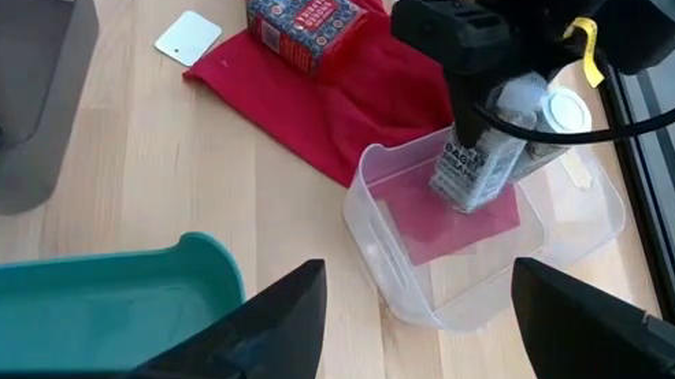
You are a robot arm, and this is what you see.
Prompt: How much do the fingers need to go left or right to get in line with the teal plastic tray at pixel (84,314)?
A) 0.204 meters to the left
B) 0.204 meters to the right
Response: A)

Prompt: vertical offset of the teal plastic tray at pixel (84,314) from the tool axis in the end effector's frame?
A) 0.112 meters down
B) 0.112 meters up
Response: A)

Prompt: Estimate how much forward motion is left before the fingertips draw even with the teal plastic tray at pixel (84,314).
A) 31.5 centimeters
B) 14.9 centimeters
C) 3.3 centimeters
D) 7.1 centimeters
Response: B)

